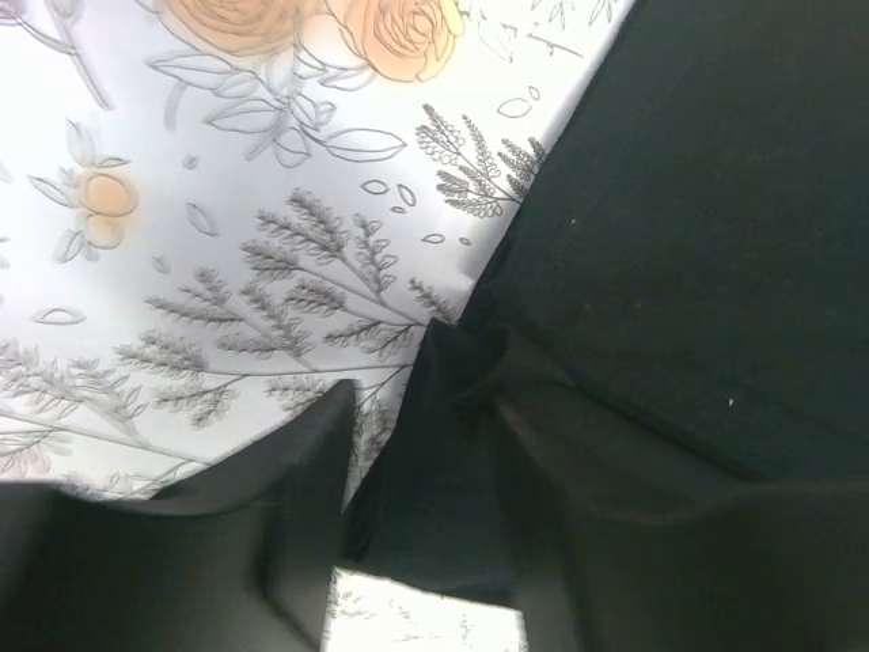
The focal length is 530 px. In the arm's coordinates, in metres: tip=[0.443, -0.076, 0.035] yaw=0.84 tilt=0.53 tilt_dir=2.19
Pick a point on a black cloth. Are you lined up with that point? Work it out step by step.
Black cloth: pixel (680, 265)
Going straight down, the gripper lands at: (413, 372)
Offset right in the image ≈ 0.079 m
Offset up in the image ≈ 0.033 m
Image right, in the arm's axes = (cos(yaw), sin(yaw)) = (cos(0.84), sin(0.84)) = (0.667, 0.745)
Image up, in the arm's axes = (-sin(yaw), cos(yaw)) = (-0.745, 0.667)
Move = offset right · image right + offset up · image up = 0.079 · (0.667, 0.745) + 0.033 · (-0.745, 0.667) = (0.028, 0.081) m
Goal = tip + move = (0.443, -0.076) + (0.028, 0.081) = (0.471, 0.005) m
Distance to move = √(0.028² + 0.081²) = 0.086 m
Lined up (within 0.02 m)? 0.086 ≥ 0.02, so no
